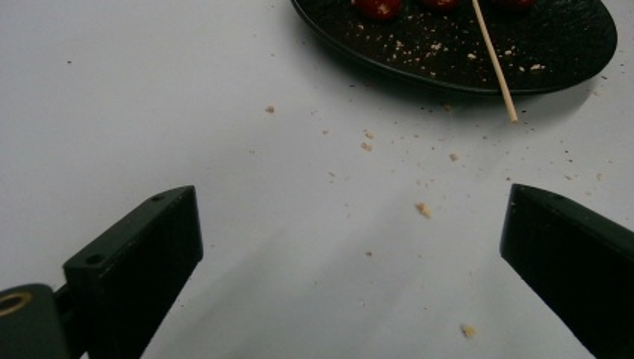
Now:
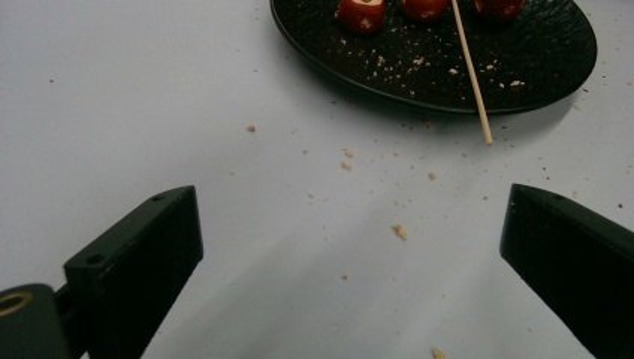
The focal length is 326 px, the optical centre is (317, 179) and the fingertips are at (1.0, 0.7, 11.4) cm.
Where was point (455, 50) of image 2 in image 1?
[472, 37]
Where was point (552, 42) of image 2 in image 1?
[570, 29]
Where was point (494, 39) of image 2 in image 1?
[510, 27]
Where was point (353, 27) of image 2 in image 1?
[370, 13]
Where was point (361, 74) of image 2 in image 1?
[380, 55]
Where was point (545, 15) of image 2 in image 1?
[561, 4]
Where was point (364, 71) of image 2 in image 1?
[383, 53]
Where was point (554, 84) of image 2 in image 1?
[575, 67]
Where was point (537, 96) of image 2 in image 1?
[559, 78]
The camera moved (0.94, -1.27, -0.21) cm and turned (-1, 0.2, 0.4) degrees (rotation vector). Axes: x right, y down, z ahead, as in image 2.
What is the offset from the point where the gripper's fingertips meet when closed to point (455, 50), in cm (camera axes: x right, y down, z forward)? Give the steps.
Same point in image 1: (472, 37)
Lens distortion: small
Corrected for the turn = (472, 37) rotated by (1, -0.2, -0.4) degrees = (471, 29)
Disparity in y = 29 - 50 = -21 px
Pixels from centre = 29 - 179 = -150 px
Depth = (focal length * move down - pixels from centre * move ahead) / disparity = (326 * (-1.27) - (-150) * (-0.21)) / (-21) = (-414.02 - 31.5) / (-21) = -445.52 / (-21) = 21.2 cm
Right of the camera = (x - centre x) * depth / focal length = (455 - 317) * 21.2 / 326 = 9.0 cm
Down from the camera = (y - centre y) * depth / focal length = (50 - 179) * 21.2 / 326 = -8.4 cm
Offset = (right, down, depth) - fingertips = (9.0, -8.4, 21.2) - (1.0, 0.7, 11.4) = (8.0, -9.1, 9.8) cm
Would the fingertips close on that exact spot? no
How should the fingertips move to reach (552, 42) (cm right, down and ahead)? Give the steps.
Same point in image 1: (570, 29)
Lens distortion: small
Corrected for the turn = (570, 29) rotated by (1, -0.2, -0.4) degrees = (569, 21)
Disparity in y = 21 - 42 = -21 px
Pixels from centre = 21 - 179 = -158 px
Depth = (focal length * move down - pixels from centre * move ahead) / disparity = (326 * (-1.27) - (-158) * (-0.21)) / (-21) = (-414.02 - 33.18) / (-21) = -447.2 / (-21) = 21.3 cm
Right of the camera ~ 15.6 cm
Down from the camera ~ -9.1 cm
Offset = (right, down, depth) - fingertips = (15.6, -9.1, 21.3) - (1.0, 0.7, 11.4) = (14.6, -9.8, 9.9) cm
Would the fingertips close on that exact spot? no
